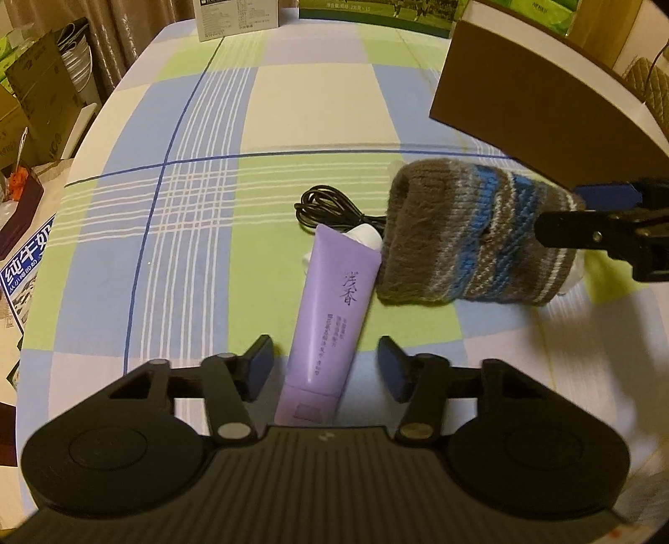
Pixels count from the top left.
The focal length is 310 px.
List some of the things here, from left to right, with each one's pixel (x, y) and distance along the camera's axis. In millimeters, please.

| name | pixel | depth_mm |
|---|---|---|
| white small box | [215, 19] | 345 |
| black coiled cable | [326, 205] | 213 |
| purple squeeze tube | [342, 271] | 167 |
| brown box | [502, 84] | 217 |

